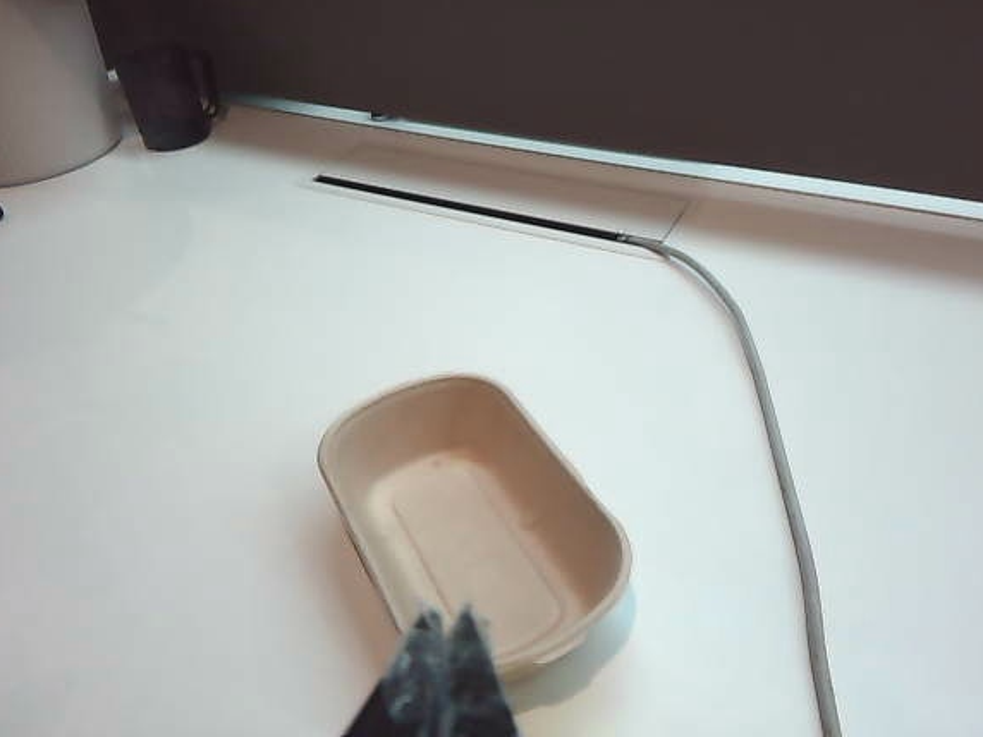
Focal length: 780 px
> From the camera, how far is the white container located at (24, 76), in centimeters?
79.2 cm
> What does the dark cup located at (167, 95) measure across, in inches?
3.7 in
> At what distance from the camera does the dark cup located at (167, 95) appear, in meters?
0.856 m
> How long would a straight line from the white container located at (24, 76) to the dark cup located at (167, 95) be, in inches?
5.2 in
